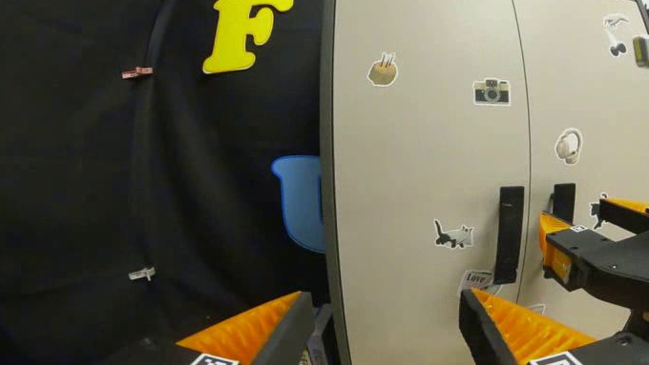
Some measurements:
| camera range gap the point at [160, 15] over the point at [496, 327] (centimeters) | 74 |
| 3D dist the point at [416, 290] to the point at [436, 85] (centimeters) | 32 |
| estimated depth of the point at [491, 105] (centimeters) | 34 |
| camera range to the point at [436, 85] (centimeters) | 35 |
